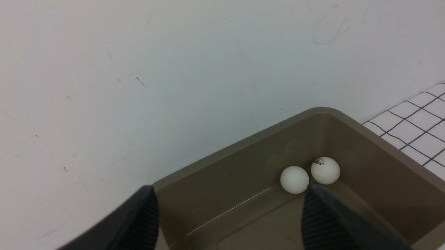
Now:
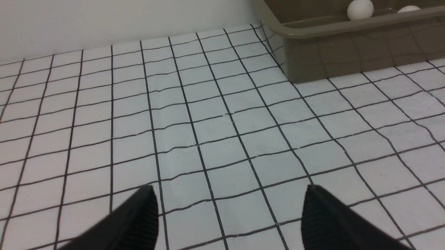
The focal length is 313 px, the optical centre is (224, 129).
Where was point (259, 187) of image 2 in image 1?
out of view
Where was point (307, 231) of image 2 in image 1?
on the gripper
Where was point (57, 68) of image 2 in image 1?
out of view
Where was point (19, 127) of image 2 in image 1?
out of view
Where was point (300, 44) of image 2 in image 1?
out of view
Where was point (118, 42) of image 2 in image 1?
out of view
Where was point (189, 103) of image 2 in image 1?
out of view
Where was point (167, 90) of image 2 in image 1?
out of view
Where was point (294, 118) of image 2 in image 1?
out of view
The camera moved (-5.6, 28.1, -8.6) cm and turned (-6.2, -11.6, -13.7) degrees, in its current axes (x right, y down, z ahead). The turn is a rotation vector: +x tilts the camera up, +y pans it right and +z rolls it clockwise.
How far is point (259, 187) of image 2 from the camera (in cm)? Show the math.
Same point in image 1: out of view, so can't triangulate
Depth ≈ 30.7 cm
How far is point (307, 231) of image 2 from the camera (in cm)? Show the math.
Same point in image 1: it moves with the camera, so can't triangulate
Depth ≈ 11.3 cm
